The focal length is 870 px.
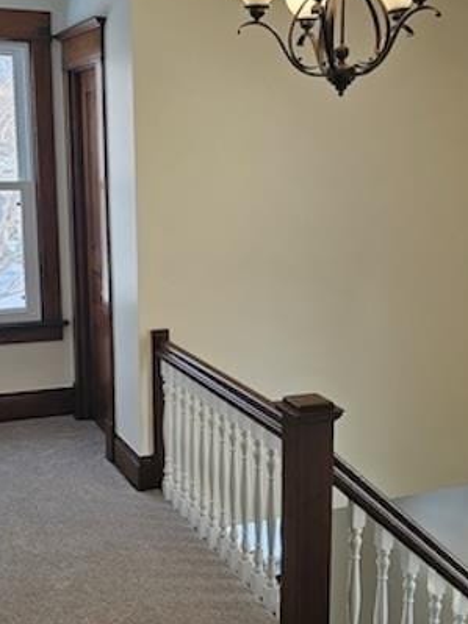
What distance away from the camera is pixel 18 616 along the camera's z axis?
3.10m

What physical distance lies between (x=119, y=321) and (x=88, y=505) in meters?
0.96

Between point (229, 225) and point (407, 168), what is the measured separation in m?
1.10

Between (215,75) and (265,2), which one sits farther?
(215,75)

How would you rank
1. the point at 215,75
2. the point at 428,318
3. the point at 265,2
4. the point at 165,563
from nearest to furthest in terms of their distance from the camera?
the point at 265,2 → the point at 165,563 → the point at 215,75 → the point at 428,318

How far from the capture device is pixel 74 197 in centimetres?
506

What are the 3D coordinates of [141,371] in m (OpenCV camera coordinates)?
(-0.45, 0.29, 4.22)

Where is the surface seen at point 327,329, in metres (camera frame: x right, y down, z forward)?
(0.50, 0.10, 4.67)

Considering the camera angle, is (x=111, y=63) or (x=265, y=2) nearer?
(x=265, y=2)

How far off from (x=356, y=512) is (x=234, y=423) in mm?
755

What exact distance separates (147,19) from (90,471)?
2.26 meters

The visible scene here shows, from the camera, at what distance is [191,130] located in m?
4.14

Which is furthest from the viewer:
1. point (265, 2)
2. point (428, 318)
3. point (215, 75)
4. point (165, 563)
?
point (428, 318)

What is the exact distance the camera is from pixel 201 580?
11.1 feet

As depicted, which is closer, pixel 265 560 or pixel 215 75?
pixel 265 560

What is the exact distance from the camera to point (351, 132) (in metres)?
4.53

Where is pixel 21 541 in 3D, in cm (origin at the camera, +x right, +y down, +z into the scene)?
(-92, 100, 370)

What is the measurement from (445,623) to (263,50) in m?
3.09

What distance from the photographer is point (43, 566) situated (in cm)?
348

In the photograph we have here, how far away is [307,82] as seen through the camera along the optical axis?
14.3 ft

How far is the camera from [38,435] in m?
5.04

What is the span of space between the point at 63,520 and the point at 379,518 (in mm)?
1729

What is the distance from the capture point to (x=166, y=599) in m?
3.24
